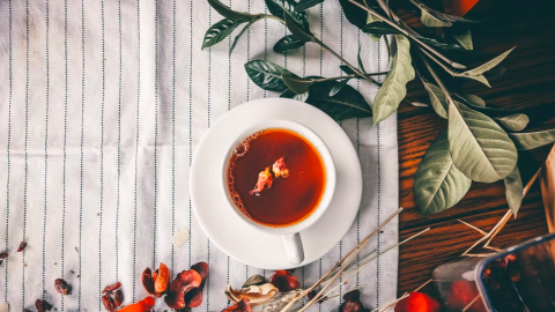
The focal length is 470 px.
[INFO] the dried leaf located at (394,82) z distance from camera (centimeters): 38.7
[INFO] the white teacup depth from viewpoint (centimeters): 39.0
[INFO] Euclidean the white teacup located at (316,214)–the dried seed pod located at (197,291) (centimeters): 13.9
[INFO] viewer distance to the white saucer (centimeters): 41.8
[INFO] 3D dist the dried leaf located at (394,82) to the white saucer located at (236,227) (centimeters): 18.3
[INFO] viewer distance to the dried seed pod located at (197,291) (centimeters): 43.6
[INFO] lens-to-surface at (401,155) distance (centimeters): 44.6
